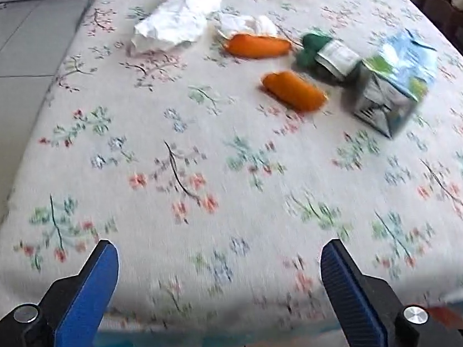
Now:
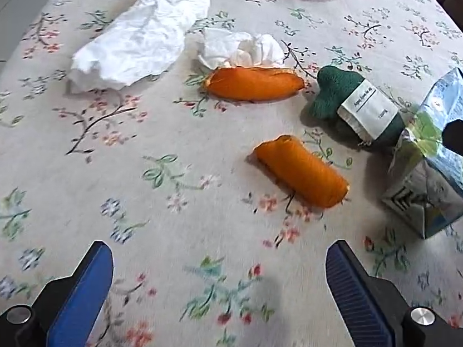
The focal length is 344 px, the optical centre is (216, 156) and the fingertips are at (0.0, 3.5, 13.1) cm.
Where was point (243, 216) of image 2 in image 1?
[258, 117]
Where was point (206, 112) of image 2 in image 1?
[226, 64]
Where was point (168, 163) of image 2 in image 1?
[205, 90]
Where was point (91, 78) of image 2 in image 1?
[148, 40]
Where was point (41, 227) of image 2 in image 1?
[122, 126]
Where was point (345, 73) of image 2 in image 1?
[321, 37]
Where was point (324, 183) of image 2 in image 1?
[310, 94]
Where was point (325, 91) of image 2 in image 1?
[307, 48]
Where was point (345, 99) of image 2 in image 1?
[320, 50]
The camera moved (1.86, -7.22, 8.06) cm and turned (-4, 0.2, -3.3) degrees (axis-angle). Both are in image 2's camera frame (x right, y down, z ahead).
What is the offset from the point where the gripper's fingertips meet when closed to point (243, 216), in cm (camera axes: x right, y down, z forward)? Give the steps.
Same point in image 1: (258, 117)
Lens distortion: small
Without the rotation = (258, 117) rotated by (4, -0.2, 3.3) degrees = (260, 95)
Parallax in y = 95 − 216 = -121 px
Pixels from centre = 95 − 156 = -61 px
Depth = (focal length × move down − pixels from centre × move ahead) / parallax = (344 × (-7.22) − (-61) × 8.06) / (-121) = (-2483.68 − (-491.66)) / (-121) = -1992.02 / (-121) = 16.5 cm
Right of the camera = (x − centre x) × depth / focal length = (243 − 216) × 16.5 / 344 = 1.3 cm
Down from the camera = (y − centre y) × depth / focal length = (216 − 156) × 16.5 / 344 = 2.9 cm
From the fingertips = (right, down, depth) − fingertips = (1.3, 2.9, 16.5) − (0.0, 3.5, 13.1) = (1.3, -0.6, 3.4) cm
Would the fingertips close on that exact spot? no
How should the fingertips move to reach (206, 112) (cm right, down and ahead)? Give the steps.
Same point in image 1: (226, 64)
Lens distortion: small
Without the rotation = (226, 64) rotated by (4, -0.2, 3.3) degrees = (231, 38)
Parallax in y = 38 − 112 = -74 px
Pixels from centre = 38 − 156 = -118 px
Depth = (focal length × move down − pixels from centre × move ahead) / parallax = (344 × (-7.22) − (-118) × 8.06) / (-74) = (-2483.68 − (-951.08)) / (-74) = -1532.6 / (-74) = 20.7 cm
Right of the camera = (x − centre x) × depth / focal length = (206 − 216) × 20.7 / 344 = -0.6 cm
Down from the camera = (y − centre y) × depth / focal length = (112 − 156) × 20.7 / 344 = -2.6 cm
From the fingertips = (right, down, depth) − fingertips = (-0.6, -2.6, 20.7) − (0.0, 3.5, 13.1) = (-0.6, -6.1, 7.6) cm
Would the fingertips close on that exact spot? no
